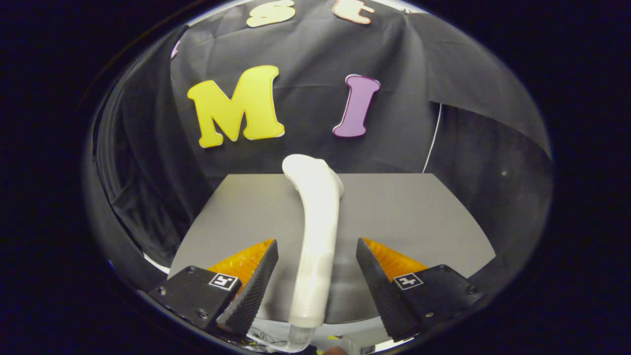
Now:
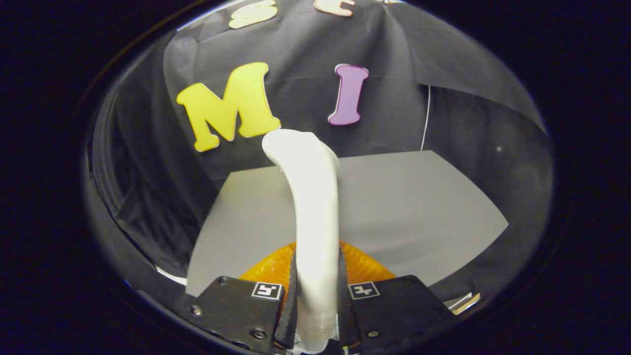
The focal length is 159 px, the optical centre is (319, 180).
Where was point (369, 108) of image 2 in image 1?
[376, 122]
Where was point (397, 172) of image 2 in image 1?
[390, 193]
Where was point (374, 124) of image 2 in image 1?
[379, 139]
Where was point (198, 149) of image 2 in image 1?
[202, 145]
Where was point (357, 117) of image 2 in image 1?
[362, 130]
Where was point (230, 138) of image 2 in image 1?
[234, 138]
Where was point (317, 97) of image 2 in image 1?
[325, 107]
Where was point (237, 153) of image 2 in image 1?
[240, 153]
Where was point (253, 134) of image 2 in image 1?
[256, 137]
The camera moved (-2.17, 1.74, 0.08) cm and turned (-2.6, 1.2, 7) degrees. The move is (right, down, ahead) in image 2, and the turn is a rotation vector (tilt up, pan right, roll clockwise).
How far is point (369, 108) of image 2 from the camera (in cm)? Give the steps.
In image 1: (376, 122)
Lens distortion: too large to triangulate
Depth: about 58.6 cm
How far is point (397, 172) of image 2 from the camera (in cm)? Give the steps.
In image 1: (390, 193)
Lens distortion: too large to triangulate
Depth: about 28.4 cm
